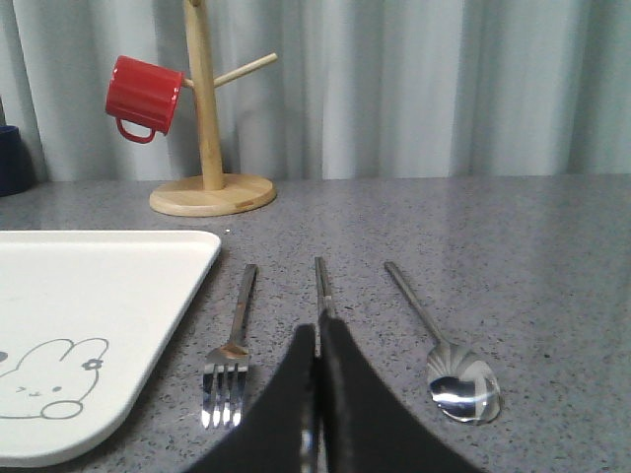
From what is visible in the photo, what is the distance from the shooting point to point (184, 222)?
515 mm

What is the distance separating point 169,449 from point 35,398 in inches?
3.41

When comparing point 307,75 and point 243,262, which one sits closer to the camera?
point 243,262

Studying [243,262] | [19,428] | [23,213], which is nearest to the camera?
[19,428]

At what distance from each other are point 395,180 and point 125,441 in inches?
19.53

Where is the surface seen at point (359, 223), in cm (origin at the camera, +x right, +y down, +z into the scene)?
(4.9, -0.2, 50.2)

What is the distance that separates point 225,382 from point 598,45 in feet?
2.041

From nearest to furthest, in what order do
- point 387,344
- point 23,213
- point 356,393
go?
1. point 356,393
2. point 387,344
3. point 23,213

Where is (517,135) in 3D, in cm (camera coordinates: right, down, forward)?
(27.3, -12.0, 65.2)

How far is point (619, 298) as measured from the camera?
0.348m

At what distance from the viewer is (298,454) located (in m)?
0.065

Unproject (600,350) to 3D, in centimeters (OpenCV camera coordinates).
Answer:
(17.1, 7.4, 29.1)

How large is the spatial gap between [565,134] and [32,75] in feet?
2.315

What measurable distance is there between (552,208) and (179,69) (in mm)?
484

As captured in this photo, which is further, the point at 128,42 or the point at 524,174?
the point at 524,174

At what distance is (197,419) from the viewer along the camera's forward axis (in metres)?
0.244

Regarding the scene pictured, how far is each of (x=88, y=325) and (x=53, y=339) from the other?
0.86 inches

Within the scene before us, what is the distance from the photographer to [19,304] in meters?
0.353

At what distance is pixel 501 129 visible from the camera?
65.2 centimetres

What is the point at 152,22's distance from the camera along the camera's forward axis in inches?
23.75

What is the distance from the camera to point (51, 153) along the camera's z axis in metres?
0.676

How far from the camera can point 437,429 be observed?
0.236 m

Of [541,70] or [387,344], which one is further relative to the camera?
[541,70]
